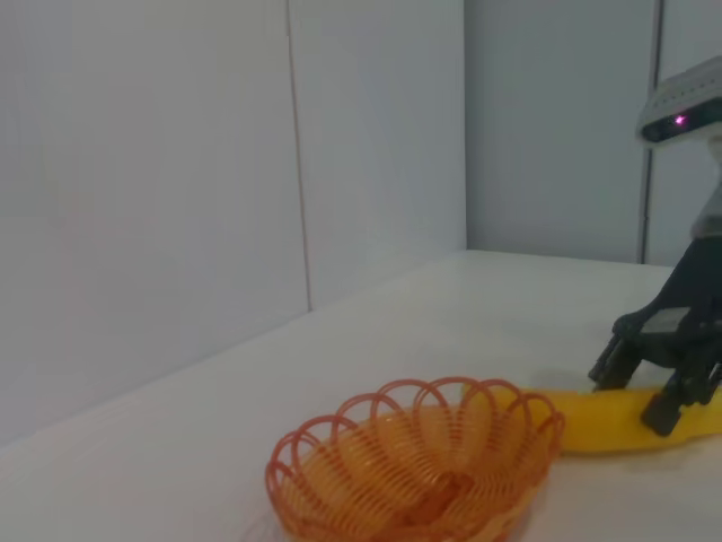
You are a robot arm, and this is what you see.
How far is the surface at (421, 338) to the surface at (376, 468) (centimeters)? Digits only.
27.6
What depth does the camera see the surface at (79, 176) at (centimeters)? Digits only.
49.0
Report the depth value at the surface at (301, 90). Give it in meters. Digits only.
0.665
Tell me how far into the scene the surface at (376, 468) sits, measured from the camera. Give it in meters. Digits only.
0.375
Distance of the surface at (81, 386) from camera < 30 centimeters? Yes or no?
No.
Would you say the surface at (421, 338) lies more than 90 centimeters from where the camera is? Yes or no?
No.
